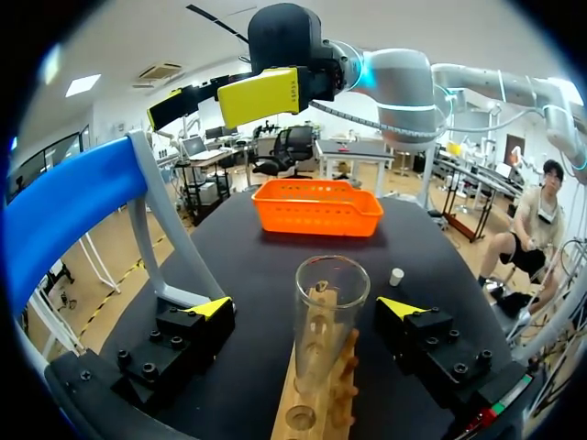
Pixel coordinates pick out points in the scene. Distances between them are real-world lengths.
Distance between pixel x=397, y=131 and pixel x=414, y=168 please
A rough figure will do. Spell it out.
Five thousand one hundred eighty-seven millimetres.
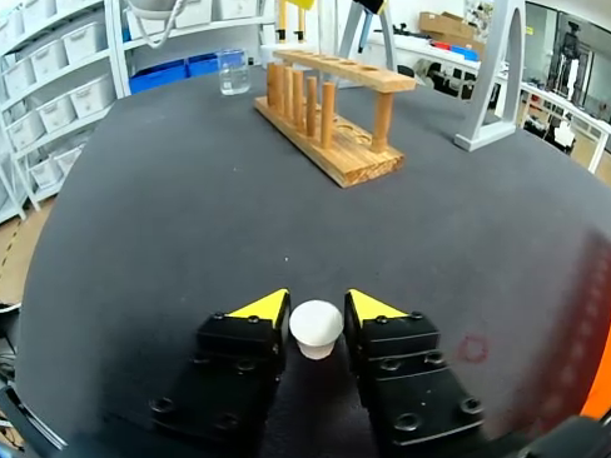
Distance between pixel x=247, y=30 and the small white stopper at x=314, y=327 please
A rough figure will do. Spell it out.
Two thousand five hundred thirty millimetres.
